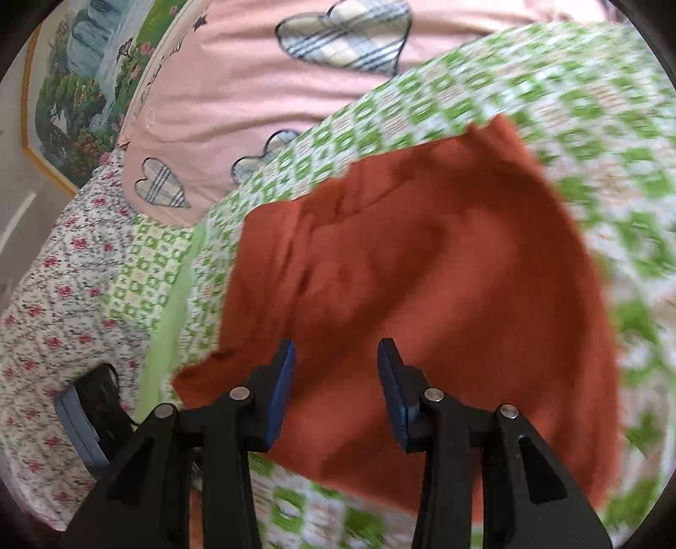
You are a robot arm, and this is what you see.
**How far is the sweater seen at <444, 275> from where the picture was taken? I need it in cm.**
Maybe 14.5 cm.

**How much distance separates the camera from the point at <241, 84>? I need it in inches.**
Approximately 13.1 in.

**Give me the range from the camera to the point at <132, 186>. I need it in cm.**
Approximately 56.5 cm.

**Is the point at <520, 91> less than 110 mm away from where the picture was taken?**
No

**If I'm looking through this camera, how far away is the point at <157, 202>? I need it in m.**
Estimated at 0.611 m.

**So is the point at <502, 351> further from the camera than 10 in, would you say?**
No

